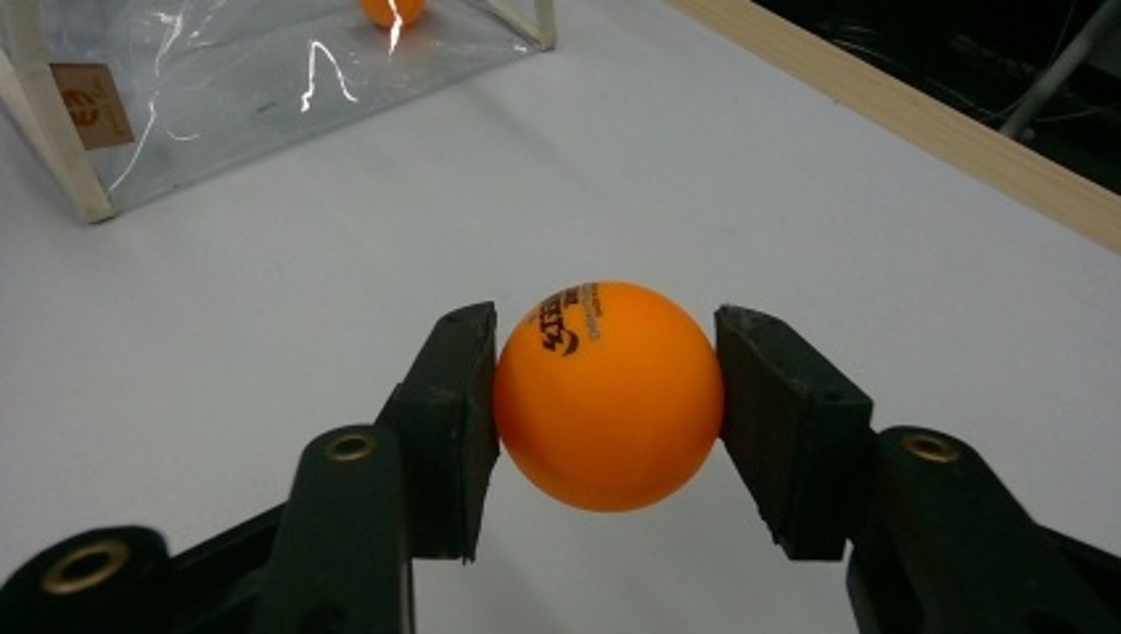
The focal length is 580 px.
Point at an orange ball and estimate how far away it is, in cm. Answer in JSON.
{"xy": [609, 384], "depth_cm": 8.1}
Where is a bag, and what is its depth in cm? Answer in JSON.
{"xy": [157, 88], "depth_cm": 28.9}
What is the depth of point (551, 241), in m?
0.247
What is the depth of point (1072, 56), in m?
1.194
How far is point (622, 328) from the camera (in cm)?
8.5
